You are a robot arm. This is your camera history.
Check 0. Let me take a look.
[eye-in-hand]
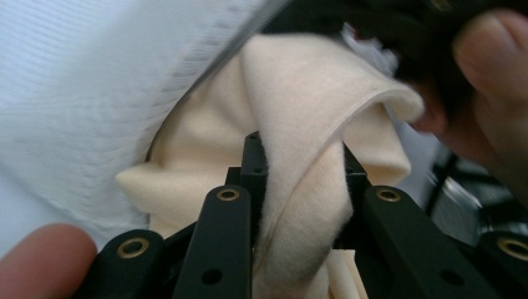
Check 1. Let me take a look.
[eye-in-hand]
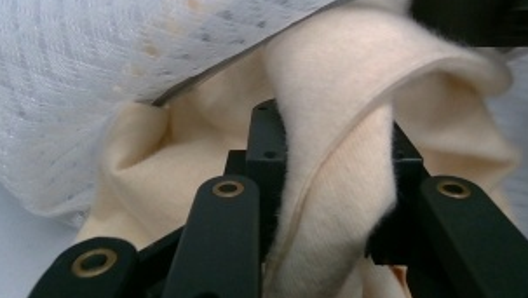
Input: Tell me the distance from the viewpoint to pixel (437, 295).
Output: I'd say 6.9 cm.
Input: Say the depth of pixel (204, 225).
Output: Looks like 6.6 cm.
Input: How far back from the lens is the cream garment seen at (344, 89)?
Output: About 8.1 cm from the camera.
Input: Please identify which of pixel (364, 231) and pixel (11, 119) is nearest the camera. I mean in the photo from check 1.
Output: Pixel (364, 231) is nearer the lens.
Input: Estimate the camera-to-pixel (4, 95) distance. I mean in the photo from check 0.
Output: Depth: 15.3 cm.
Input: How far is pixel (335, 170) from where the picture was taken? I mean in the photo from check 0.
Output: It's 8.1 cm away.
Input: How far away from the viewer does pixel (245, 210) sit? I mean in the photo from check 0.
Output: It's roughly 6.6 cm from the lens.
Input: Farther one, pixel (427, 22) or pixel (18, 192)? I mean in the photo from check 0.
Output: I think pixel (18, 192).
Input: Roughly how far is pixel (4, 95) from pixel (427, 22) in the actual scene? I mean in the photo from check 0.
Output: I'd say 22.1 cm.
